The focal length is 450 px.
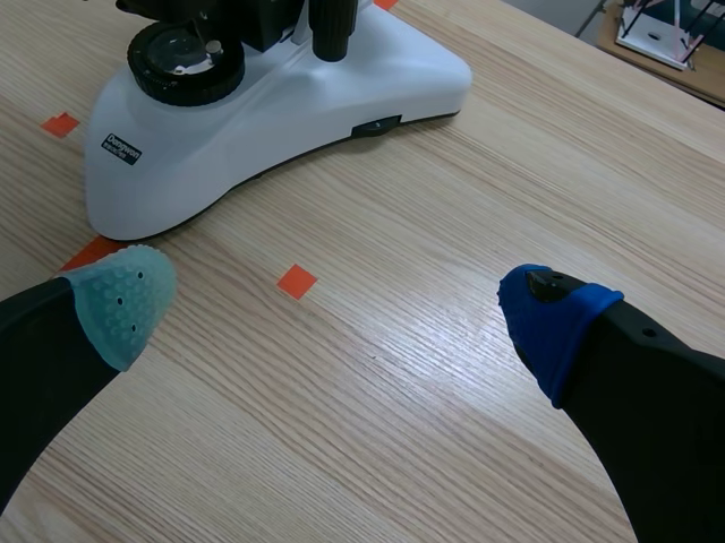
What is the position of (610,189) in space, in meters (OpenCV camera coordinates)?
(0.196, -0.065, 0.359)

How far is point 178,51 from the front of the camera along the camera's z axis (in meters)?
0.25

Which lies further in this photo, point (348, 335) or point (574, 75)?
point (574, 75)

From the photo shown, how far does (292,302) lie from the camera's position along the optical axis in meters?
0.28

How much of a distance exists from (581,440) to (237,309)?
0.746ft

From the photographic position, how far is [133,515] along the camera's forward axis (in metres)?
0.22

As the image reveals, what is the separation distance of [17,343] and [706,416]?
0.350 feet

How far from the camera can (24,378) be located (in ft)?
0.24

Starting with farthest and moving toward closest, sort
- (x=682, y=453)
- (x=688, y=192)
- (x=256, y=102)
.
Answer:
(x=688, y=192)
(x=256, y=102)
(x=682, y=453)

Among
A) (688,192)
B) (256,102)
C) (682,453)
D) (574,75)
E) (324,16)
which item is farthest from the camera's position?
(574,75)

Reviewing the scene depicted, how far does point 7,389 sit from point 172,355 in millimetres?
199

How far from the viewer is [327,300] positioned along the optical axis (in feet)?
0.94

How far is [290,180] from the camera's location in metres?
0.32

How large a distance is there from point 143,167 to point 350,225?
0.441 feet

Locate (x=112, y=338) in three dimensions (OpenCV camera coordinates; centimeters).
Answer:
(-5.4, 1.5, 9.3)

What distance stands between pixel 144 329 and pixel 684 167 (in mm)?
440

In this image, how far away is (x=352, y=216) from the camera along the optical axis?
1.041 feet

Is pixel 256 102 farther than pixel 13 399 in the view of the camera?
Yes

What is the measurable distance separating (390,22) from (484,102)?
109mm

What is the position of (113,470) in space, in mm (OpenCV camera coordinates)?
(-135, 106, 231)

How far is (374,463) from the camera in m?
0.25

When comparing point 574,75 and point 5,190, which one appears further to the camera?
point 574,75

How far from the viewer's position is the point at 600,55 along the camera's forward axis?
0.43 metres
